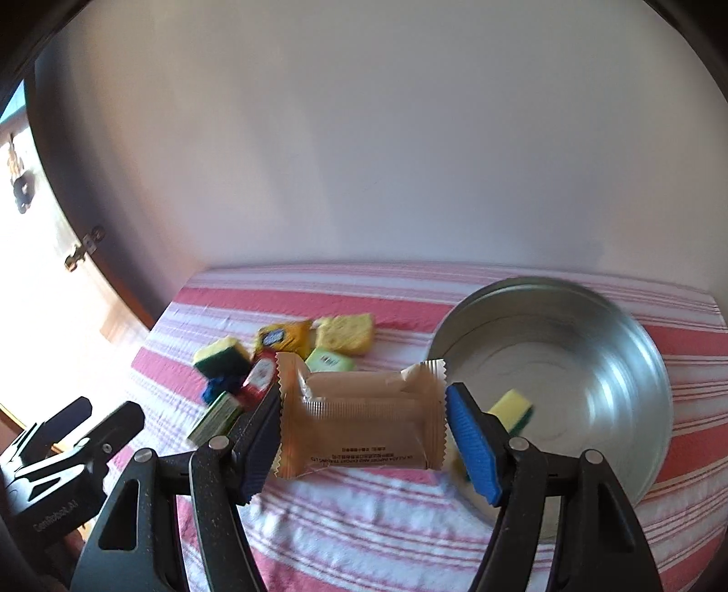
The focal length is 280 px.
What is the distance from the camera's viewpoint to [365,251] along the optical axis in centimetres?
46.1

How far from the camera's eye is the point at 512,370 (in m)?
0.276

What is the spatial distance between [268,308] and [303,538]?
339 millimetres

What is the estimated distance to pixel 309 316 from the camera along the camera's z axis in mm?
405

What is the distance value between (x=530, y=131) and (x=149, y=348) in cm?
72.2

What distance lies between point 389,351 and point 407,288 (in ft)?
0.359

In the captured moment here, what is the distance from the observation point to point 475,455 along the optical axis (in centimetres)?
7.7

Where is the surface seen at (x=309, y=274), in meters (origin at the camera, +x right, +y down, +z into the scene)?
(-0.085, -0.071, 0.473)

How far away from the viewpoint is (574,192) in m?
0.268

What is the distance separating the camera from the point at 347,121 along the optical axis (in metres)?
0.297

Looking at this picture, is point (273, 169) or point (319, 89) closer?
point (319, 89)

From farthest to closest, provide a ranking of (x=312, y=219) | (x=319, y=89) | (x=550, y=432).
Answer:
(x=312, y=219)
(x=319, y=89)
(x=550, y=432)

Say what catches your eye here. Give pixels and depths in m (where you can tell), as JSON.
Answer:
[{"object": "tan snack wrapper", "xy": [362, 417], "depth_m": 0.100}, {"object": "round metal tin", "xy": [637, 364]}]

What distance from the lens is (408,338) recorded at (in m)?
0.339

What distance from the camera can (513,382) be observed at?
26.5 cm

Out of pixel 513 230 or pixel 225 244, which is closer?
pixel 513 230

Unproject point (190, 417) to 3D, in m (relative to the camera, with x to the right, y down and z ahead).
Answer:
(-0.234, 0.141, 0.321)

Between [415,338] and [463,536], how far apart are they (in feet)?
0.758
